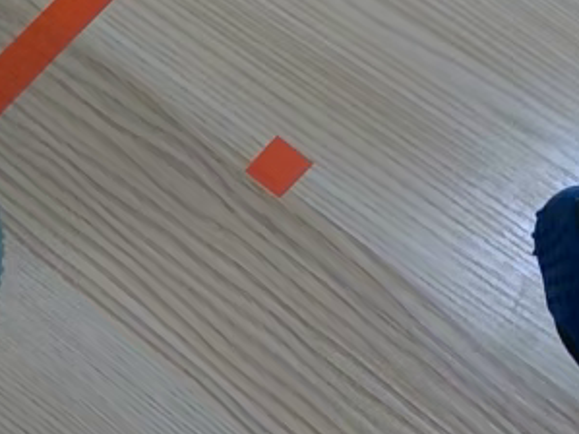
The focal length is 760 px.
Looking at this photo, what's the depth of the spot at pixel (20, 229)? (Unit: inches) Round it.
~12 inches
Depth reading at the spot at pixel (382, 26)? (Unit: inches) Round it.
~13 inches
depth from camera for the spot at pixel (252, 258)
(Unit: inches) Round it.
~12 inches
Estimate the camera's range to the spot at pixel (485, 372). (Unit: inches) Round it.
~11 inches
